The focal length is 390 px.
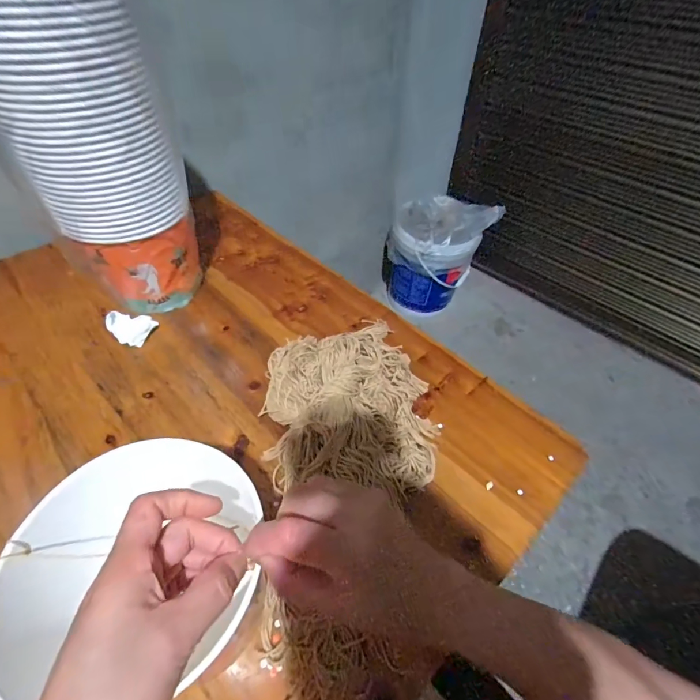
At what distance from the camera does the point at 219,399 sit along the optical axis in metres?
0.49

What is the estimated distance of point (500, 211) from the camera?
1289 millimetres

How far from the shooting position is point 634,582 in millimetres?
796

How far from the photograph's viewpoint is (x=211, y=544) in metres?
0.24

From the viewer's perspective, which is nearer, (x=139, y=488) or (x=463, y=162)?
(x=139, y=488)

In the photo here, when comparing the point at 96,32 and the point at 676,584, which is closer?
the point at 96,32

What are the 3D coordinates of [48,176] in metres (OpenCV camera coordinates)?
(-0.335, -0.192, 0.430)

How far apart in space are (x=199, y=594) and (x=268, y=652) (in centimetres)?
17.4

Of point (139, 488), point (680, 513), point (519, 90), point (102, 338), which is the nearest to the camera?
point (139, 488)

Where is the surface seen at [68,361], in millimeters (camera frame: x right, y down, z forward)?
(-379, 16, 523)

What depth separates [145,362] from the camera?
1.729 feet

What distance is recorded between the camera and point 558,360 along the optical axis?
4.650 ft

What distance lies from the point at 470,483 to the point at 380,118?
1.18 meters

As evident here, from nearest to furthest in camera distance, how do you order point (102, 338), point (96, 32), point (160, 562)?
1. point (160, 562)
2. point (96, 32)
3. point (102, 338)

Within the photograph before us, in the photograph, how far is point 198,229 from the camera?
0.75m

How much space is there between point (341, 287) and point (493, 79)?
3.773ft

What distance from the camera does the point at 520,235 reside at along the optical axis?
1.54m

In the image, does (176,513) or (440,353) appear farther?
(440,353)

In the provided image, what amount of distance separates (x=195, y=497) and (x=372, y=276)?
1420mm

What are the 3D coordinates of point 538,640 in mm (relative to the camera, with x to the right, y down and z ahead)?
(137, 212, 282)

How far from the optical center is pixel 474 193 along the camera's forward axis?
61.61 inches

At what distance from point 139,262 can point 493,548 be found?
0.54 metres

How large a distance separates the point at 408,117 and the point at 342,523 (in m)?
1.28
